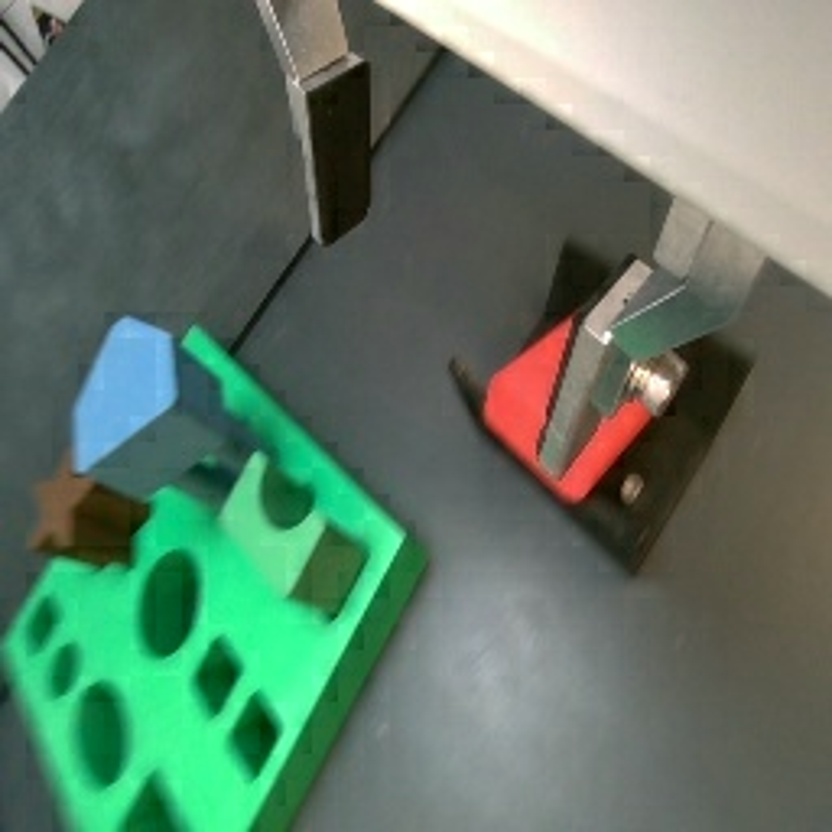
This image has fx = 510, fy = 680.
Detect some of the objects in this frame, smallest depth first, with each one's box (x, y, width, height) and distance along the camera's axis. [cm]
1. blue block: [72, 318, 168, 182]; 24.7 cm
2. red block: [484, 318, 166, 186]; 25.4 cm
3. green shape sorter board: [3, 328, 423, 504]; 31.5 cm
4. brown star block: [29, 455, 121, 111]; 32.2 cm

